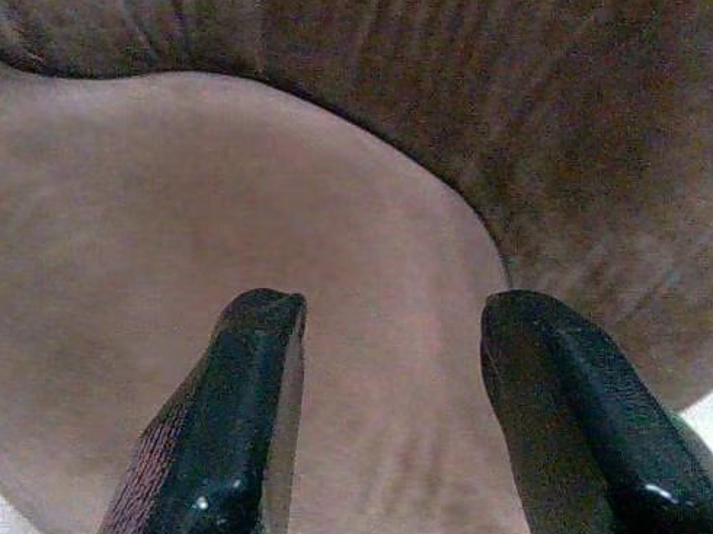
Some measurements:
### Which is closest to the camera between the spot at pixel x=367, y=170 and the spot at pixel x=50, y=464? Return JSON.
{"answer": "spot at pixel x=50, y=464"}

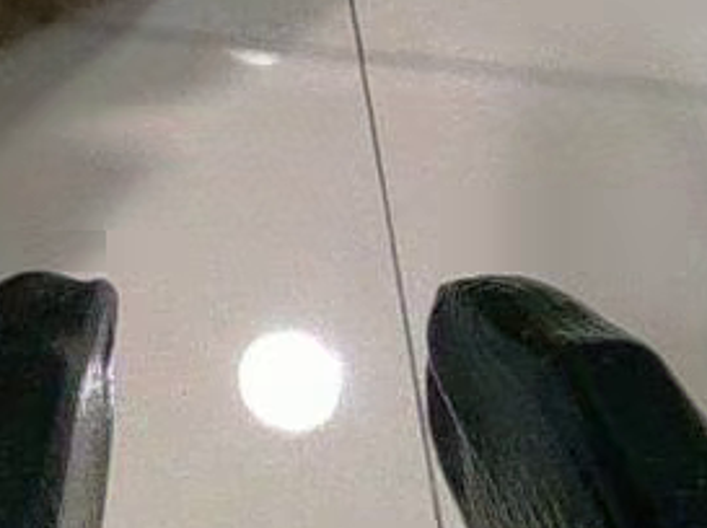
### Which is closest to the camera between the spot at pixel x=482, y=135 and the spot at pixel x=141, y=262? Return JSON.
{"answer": "spot at pixel x=141, y=262"}

